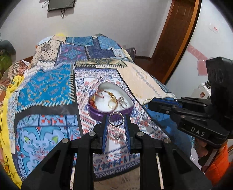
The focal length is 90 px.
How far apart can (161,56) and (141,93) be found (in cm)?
198.2

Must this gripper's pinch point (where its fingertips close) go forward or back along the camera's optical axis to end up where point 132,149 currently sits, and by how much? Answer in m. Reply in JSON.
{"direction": "back", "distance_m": 0.065}

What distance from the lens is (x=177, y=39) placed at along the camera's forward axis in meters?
1.267

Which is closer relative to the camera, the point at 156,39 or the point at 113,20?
the point at 113,20

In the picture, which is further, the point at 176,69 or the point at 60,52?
the point at 176,69

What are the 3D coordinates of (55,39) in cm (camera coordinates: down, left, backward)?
(-43.8, 49.2, -48.8)

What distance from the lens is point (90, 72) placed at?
299mm

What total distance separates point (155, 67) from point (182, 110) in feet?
7.235

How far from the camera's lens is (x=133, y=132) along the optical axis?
8.5cm

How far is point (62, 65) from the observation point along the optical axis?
13.75 inches

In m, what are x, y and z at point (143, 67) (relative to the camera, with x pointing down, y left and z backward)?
(-0.578, -0.592, -1.823)

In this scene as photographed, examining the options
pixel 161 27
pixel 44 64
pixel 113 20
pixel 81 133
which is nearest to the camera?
pixel 81 133

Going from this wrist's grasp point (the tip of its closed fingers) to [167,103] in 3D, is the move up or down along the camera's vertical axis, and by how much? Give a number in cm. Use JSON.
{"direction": "up", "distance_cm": 1.9}

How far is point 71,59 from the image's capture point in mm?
456

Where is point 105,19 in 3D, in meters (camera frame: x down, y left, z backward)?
(-1.227, 0.189, -1.085)

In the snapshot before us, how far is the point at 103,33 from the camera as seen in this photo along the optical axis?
50.75 inches

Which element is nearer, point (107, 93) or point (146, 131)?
point (146, 131)

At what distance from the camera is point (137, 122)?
0.647 feet

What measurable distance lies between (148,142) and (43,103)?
0.240m

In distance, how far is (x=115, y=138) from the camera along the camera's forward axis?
165 mm

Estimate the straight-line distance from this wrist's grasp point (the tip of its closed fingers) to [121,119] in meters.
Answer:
0.073

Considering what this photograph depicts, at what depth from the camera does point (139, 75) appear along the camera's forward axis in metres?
0.384

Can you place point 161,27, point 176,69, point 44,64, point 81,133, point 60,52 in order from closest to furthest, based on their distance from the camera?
point 81,133, point 44,64, point 60,52, point 176,69, point 161,27

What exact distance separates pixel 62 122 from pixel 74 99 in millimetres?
74

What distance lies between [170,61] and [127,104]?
1921 mm

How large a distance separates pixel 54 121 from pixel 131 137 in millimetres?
167

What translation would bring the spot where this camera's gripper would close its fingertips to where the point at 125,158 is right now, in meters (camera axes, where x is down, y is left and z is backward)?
(0.084, -0.017, -0.005)
